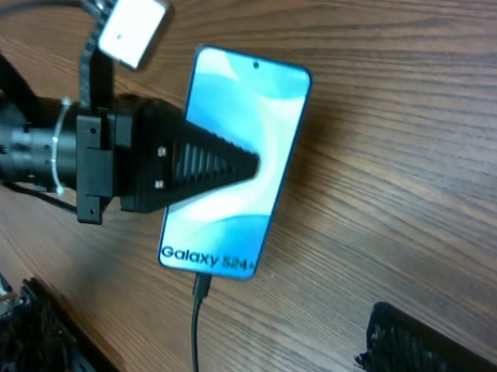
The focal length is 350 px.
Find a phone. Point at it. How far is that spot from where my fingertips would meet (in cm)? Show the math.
Where the fingertips would meet: at (213, 318), depth ~ 9.5 cm
Phone: at (250, 90), depth ~ 21.9 cm
Ahead = object depth - fingertip depth = 21.9 - 9.5 = 12.4 cm
Right of the fingertips ~ 2.3 cm
Down from the fingertips ~ -9.8 cm
Total distance = sqrt(ahead**2 + right**2 + down**2) = sqrt(12.4**2 + 2.3**2 + (-9.8)**2) = 16.0 cm
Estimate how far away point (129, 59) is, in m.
0.188
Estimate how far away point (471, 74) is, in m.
0.252
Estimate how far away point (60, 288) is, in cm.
55.9
